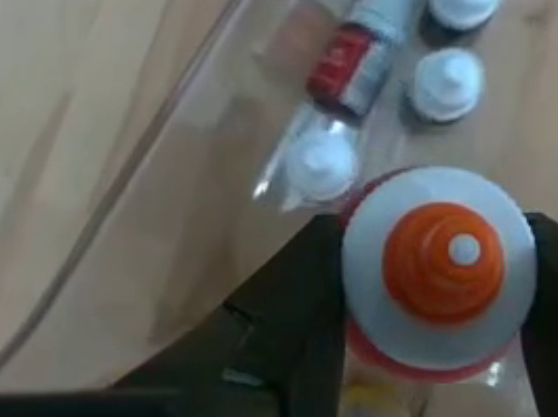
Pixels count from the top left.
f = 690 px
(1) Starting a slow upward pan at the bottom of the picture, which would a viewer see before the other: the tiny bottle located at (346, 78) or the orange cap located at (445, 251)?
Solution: the orange cap
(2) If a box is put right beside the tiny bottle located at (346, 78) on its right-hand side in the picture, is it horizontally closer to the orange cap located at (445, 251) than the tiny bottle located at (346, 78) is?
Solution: yes
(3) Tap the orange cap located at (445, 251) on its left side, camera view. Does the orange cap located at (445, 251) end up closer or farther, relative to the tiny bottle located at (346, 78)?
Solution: farther
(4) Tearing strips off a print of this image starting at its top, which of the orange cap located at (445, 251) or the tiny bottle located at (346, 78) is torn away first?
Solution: the tiny bottle
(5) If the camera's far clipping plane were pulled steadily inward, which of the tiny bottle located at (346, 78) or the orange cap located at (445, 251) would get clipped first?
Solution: the tiny bottle
